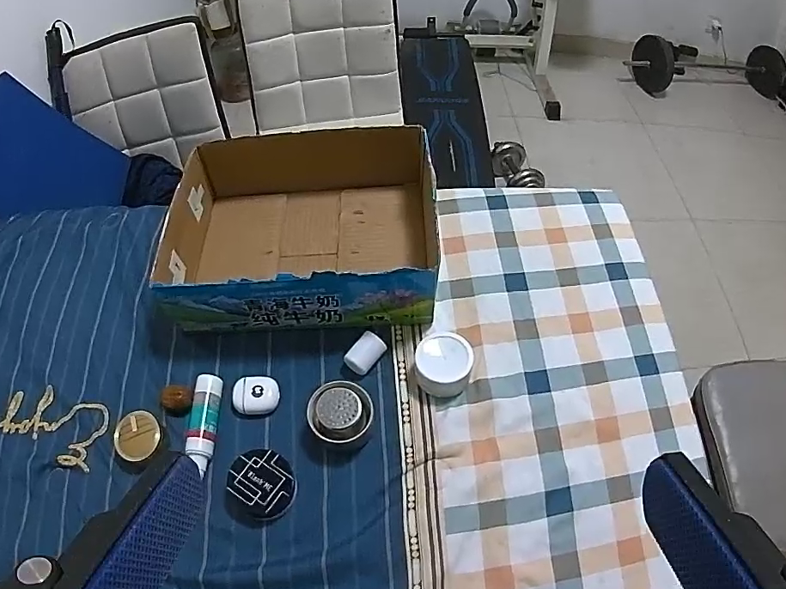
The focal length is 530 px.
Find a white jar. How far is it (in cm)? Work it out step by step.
Position in the image: (444, 363)
Endpoints: (435, 398), (449, 332)
Size in pixels = √((449 − 435)² + (398 − 332)²) = 67 px
Real size ≈ 7.6 cm
Distance = focal length × real size ÷ size in pixels = 530 × 7.6 ÷ 67 = 60.1 cm
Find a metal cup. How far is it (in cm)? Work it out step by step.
Position in the image: (338, 415)
Endpoints: (307, 412), (373, 412)
Size in pixels = 373 − 307 = 66 px
Real size ≈ 7.0 cm
Distance = focal length × real size ÷ size in pixels = 530 × 7.0 ÷ 66 = 56.2 cm
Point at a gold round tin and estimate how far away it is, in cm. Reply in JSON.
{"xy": [137, 436], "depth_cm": 53.5}
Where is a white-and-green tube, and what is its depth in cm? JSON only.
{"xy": [204, 423], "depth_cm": 54.9}
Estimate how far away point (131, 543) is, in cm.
8.4
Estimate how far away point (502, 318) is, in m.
0.659
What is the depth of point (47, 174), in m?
0.868
